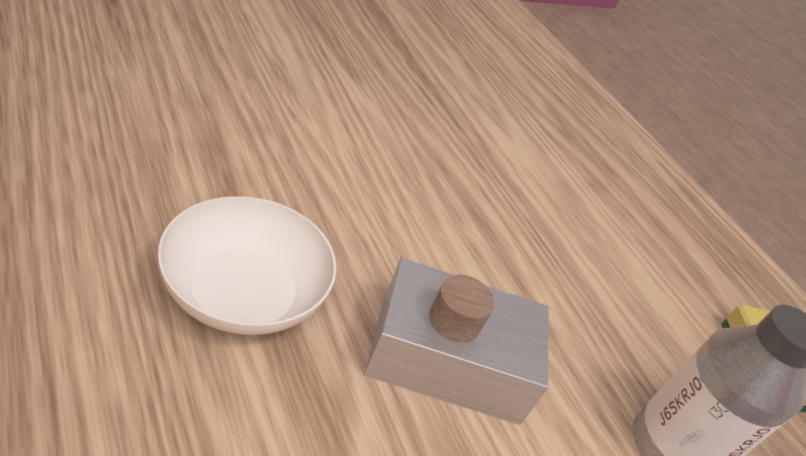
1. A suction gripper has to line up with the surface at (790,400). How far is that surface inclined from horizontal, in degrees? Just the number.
58
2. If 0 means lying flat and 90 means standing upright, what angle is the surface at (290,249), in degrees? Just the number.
44
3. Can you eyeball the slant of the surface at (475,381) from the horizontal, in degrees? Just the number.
90
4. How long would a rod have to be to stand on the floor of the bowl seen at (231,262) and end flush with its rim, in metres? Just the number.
0.027
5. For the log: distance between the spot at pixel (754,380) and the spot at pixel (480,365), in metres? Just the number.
0.137
